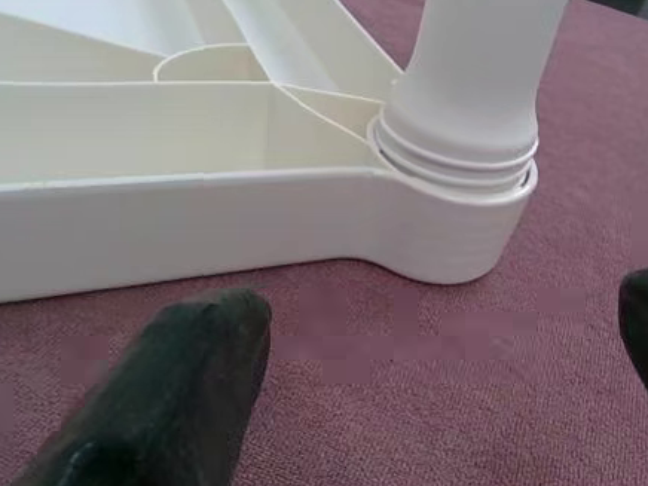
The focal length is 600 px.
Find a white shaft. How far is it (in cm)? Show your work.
Location: (455, 127)
Endpoints: (422, 21), (547, 54)
Size in pixels = sqrt((547 - 422)**2 + (54 - 21)**2) = 129 px
True size ~ 3.6 cm
Distance = focal length * true size / size in pixels = 600 * 3.6 / 129 = 16.7 cm
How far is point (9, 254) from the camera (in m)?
0.147
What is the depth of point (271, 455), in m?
0.145
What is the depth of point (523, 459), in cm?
15.8
